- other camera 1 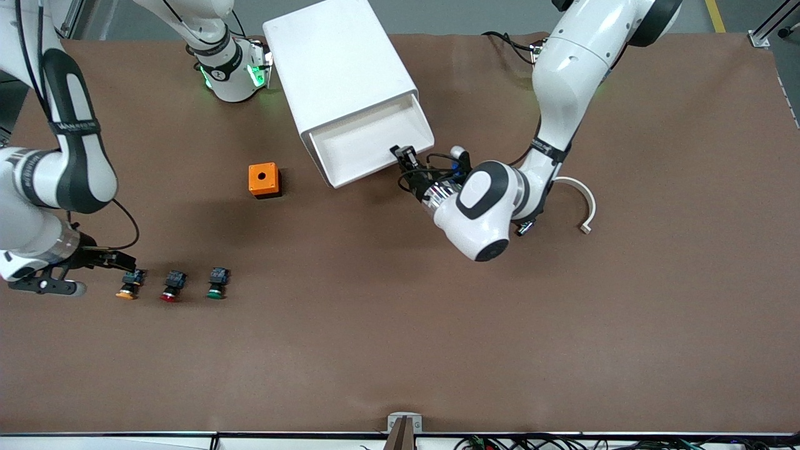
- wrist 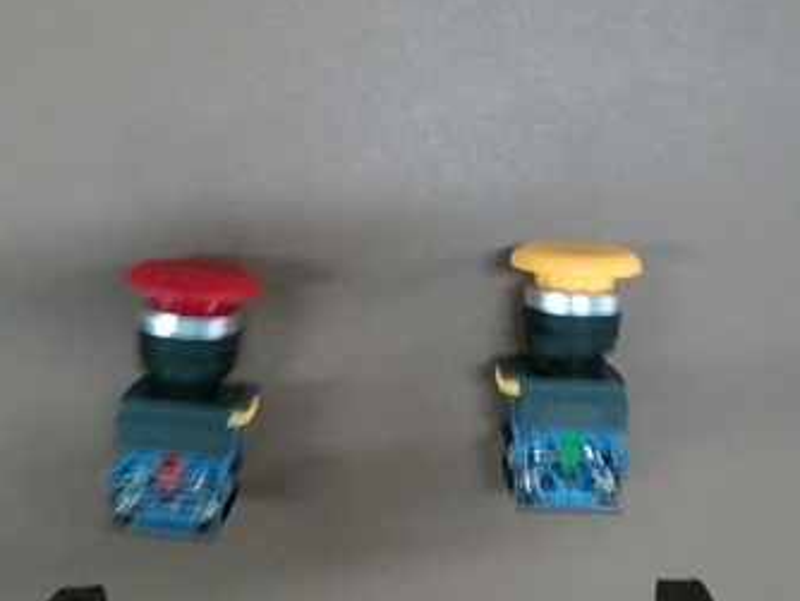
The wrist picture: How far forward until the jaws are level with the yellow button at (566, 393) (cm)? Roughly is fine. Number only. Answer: 12
